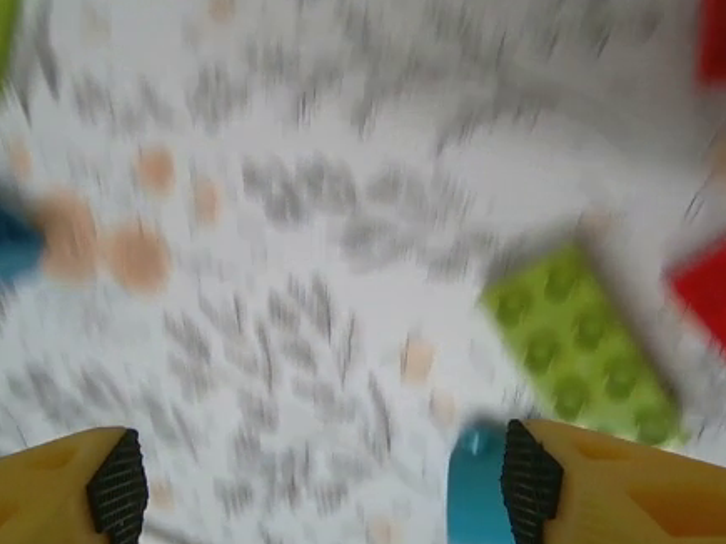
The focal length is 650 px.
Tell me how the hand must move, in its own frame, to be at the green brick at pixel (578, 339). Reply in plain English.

In the end effector's own frame, reaching the green brick at pixel (578, 339) takes a move of 75 millimetres right, 43 millimetres down and 84 millimetres forward.

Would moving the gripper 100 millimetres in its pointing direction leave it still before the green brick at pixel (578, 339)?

No

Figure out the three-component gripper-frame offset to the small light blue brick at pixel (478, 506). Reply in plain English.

To bring the fingertips to the small light blue brick at pixel (478, 506), the gripper must move 48 millimetres right, 92 millimetres down and 68 millimetres forward.

